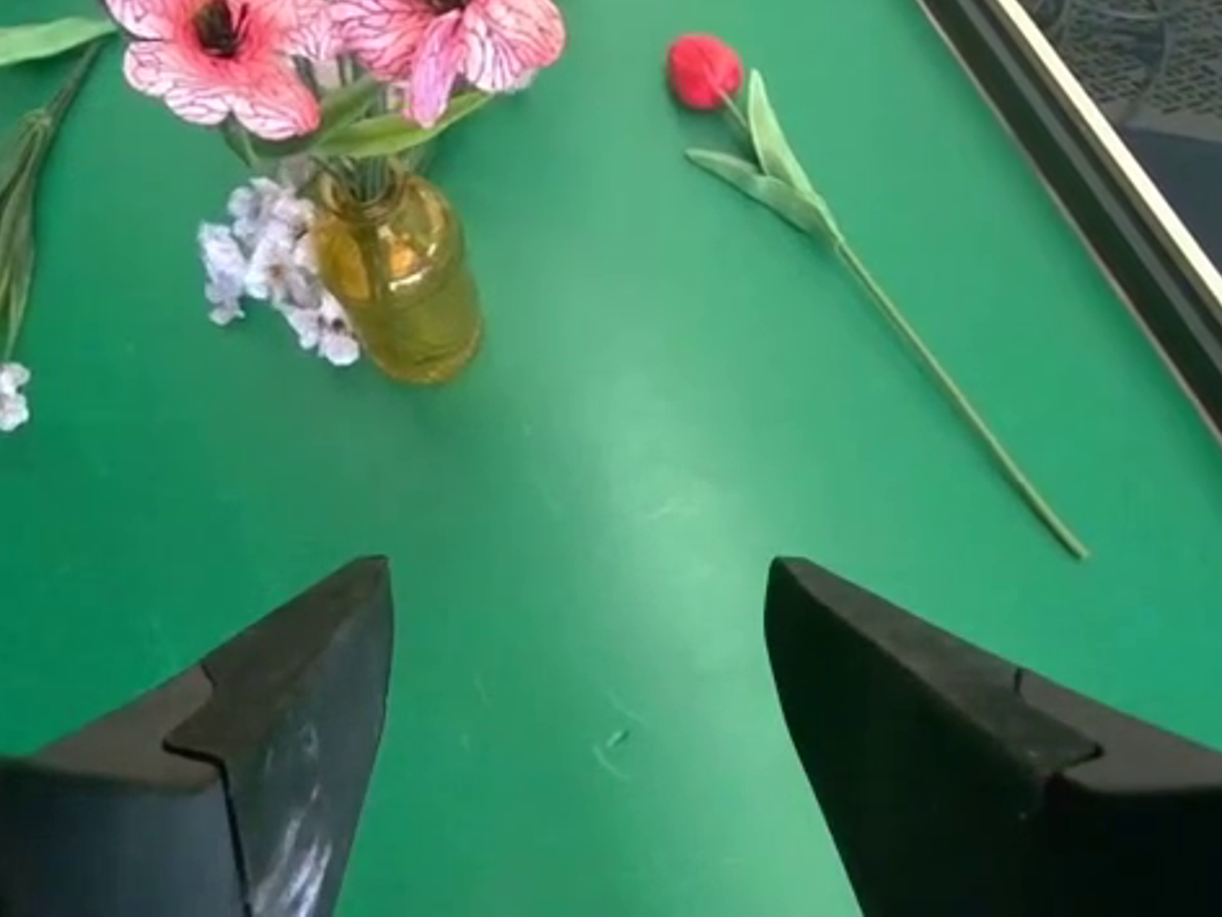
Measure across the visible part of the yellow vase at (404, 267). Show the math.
Actual span ≈ 6.0 cm
Edge pixels: (328, 287), (463, 252)
Span in pixels = √((463 − 328)² + (287 − 252)²) = 139 px
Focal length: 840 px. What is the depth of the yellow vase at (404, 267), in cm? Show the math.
Depth = focal length × actual span / span in pixels = 840 × 6.0 / 139 = 36.3 cm
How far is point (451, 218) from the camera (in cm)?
36.0
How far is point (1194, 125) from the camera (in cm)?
72.8
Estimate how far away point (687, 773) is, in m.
0.360
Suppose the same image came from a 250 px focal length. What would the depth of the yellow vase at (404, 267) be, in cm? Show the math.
Depth = focal length × actual span / span in pixels = 250 × 6.0 / 139 = 10.8 cm
